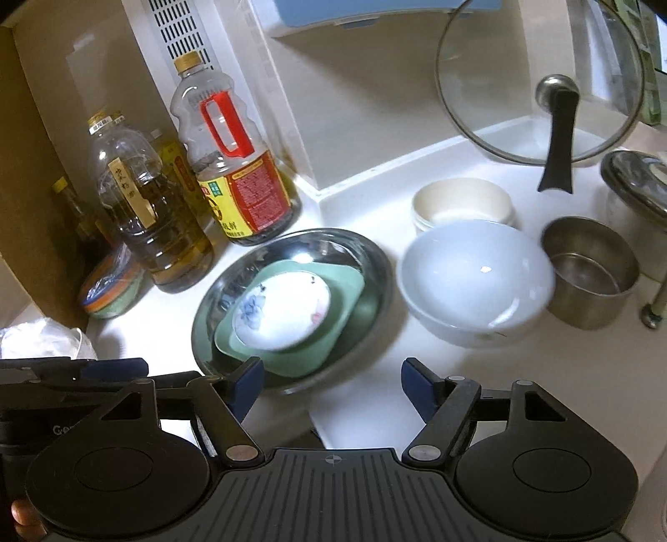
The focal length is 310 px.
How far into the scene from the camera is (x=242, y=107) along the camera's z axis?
1.200 ft

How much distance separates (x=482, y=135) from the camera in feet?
1.386

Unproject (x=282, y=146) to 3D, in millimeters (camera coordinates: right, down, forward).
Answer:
(-70, -222, 451)

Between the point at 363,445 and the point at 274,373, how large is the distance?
0.331 ft

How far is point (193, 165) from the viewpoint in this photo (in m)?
0.383

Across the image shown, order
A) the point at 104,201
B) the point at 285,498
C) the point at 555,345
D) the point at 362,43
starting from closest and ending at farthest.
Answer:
the point at 285,498, the point at 555,345, the point at 362,43, the point at 104,201

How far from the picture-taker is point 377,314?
0.862 feet

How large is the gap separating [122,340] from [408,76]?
0.558 meters

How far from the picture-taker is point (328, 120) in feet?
1.118

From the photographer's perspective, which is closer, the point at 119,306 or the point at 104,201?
the point at 104,201

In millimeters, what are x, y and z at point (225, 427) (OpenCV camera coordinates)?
(-24, 33, 66)

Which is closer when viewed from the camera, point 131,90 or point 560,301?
point 560,301

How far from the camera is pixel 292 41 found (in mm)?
265

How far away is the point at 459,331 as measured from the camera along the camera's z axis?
0.632 feet

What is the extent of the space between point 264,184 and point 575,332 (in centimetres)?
40.6

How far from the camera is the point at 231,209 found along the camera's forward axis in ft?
1.342

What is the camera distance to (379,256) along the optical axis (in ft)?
0.995

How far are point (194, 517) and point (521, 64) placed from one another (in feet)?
2.238

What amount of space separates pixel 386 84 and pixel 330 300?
0.936 feet

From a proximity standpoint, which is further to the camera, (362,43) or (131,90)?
(131,90)

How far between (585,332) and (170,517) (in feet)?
1.029

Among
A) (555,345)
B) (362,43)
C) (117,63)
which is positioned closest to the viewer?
(555,345)

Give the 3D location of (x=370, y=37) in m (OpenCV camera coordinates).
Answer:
(0.053, -0.306, 0.290)
